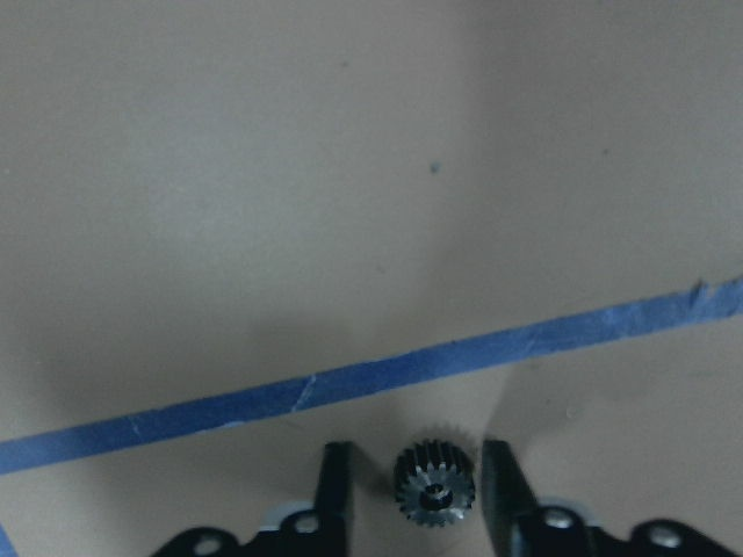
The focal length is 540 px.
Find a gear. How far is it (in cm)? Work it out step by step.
Pixel: (434, 486)
Edge pixels: (434, 440), (434, 525)
Span in the image = 525 - 440 = 85 px
True span ≈ 2.3 cm
Depth = focal length × true span / span in the image = 540 × 2.3 / 85 = 14.6 cm
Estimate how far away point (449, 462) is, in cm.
14.8
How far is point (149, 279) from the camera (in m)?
0.137
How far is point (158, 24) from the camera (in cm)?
11.9
